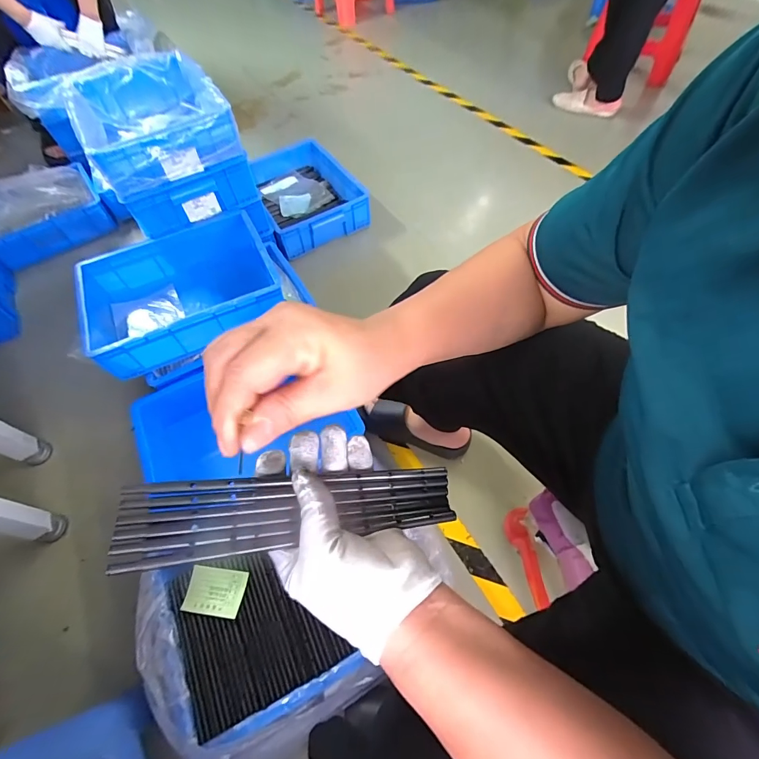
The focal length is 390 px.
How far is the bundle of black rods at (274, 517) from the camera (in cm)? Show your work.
Edges: (113, 532), (447, 480)
Actual size ≈ 23.2 cm
Size in the image = √((447 − 113)² + (532 − 480)²) = 338 px
Depth = focal length × actual size ÷ size in the image = 390 × 23.2 ÷ 338 = 26.8 cm
